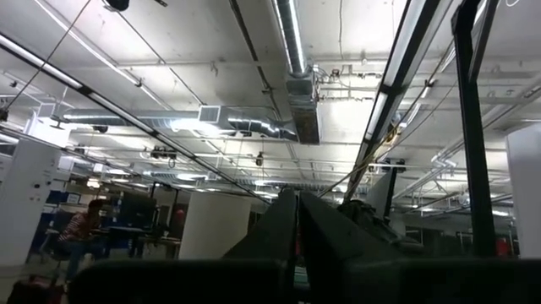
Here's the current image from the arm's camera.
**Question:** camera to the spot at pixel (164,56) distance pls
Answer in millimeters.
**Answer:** 3012mm.

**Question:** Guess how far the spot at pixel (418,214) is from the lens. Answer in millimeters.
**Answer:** 4849mm.

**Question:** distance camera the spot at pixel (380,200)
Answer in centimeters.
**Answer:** 93.5cm.

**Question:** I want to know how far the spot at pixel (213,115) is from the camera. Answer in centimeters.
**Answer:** 359.3cm.

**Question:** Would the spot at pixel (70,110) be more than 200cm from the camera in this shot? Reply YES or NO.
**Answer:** YES.

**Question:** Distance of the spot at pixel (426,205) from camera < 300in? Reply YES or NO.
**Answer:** YES.

